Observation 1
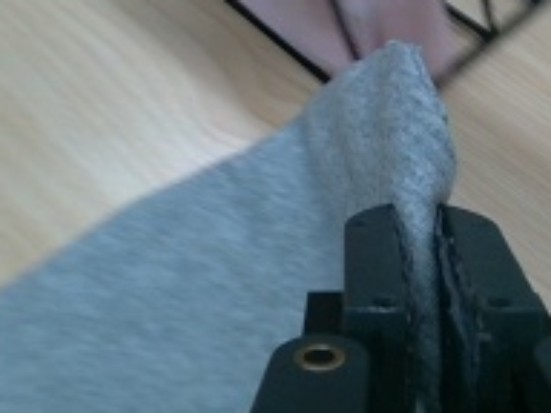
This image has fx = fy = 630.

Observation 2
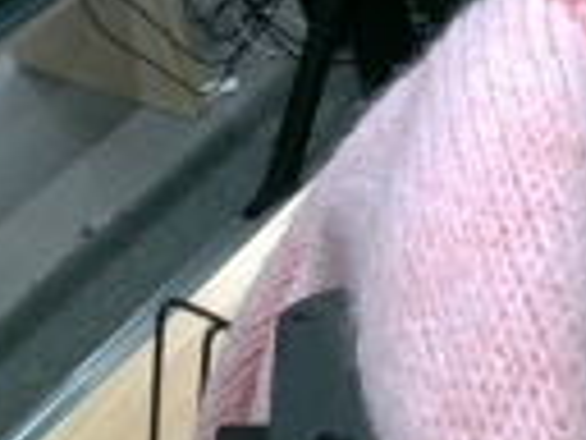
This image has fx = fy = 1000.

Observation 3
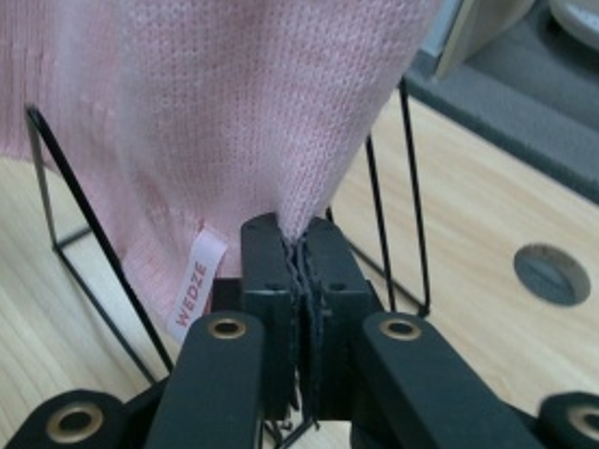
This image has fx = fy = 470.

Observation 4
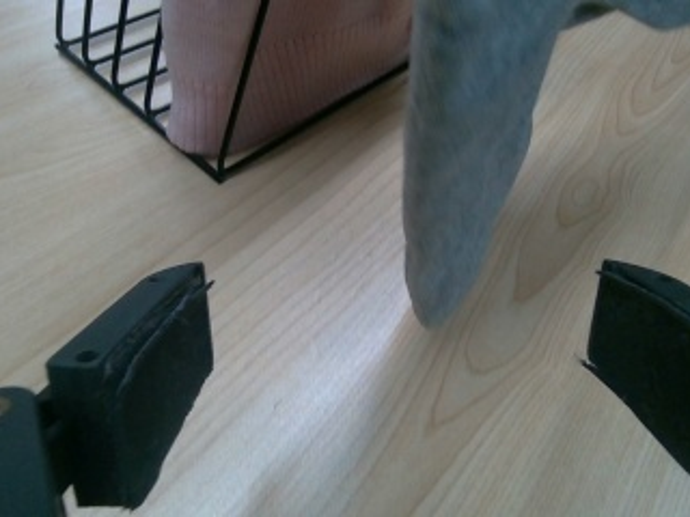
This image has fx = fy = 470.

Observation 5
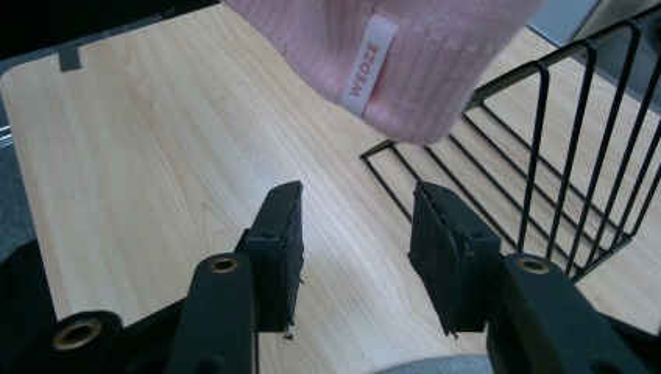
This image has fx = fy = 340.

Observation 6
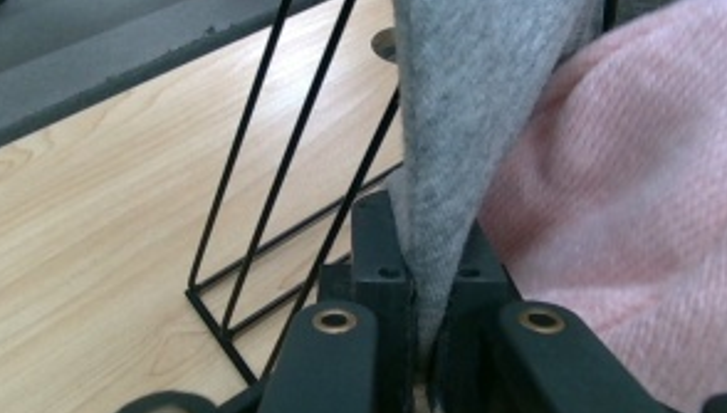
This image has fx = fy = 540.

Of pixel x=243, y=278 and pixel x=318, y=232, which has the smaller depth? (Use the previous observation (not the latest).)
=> pixel x=243, y=278
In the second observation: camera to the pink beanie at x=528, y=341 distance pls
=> 0.079 m
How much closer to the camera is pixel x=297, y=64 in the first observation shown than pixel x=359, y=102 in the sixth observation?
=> 0.093 m
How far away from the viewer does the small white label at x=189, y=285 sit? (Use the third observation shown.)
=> 0.157 m
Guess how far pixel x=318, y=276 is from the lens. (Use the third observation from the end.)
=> 0.206 m
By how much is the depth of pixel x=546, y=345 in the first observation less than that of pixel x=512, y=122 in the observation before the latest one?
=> 0.297 m
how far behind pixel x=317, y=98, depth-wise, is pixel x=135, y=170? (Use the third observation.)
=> 0.044 m
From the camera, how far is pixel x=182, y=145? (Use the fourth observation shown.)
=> 0.236 m
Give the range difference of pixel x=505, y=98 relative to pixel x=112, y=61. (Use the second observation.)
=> -1.805 m
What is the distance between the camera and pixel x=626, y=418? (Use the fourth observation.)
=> 0.178 m
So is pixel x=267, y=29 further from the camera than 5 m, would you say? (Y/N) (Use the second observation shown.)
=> N
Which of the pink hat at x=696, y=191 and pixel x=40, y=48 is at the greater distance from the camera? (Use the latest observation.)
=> pixel x=40, y=48
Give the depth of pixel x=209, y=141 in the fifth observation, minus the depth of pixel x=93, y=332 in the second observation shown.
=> -1.159 m
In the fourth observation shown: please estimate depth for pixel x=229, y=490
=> 0.154 m
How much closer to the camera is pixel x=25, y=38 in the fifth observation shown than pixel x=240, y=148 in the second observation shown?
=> 0.569 m
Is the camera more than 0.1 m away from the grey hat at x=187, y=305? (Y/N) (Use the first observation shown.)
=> Y
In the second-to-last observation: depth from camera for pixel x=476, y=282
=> 0.067 m
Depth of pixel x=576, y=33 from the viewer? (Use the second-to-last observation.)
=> 1.196 m
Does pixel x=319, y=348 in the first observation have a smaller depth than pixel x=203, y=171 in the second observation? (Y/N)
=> Y
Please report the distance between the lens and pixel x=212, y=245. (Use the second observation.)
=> 1.585 m
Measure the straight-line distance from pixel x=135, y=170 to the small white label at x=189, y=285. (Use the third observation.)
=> 0.044 m
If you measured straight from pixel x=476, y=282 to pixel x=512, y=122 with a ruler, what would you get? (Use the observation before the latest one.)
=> 0.353 m
